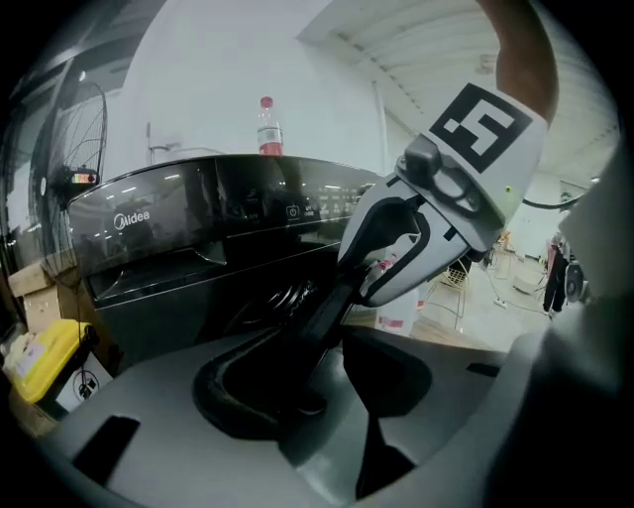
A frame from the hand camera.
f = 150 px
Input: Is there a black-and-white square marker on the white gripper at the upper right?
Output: Yes, the white gripper has a black-and-white square marker on it.
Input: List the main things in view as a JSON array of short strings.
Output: ["black Midea appliance", "bottle", "fan", "yellow-lidded container", "cardboard box", "white gripper with marker", "person's arm", "chair"]
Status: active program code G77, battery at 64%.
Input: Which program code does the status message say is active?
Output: Program code G77
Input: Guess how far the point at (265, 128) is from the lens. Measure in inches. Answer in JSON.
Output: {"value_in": 11.4}
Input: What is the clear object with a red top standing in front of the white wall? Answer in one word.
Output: Bottle
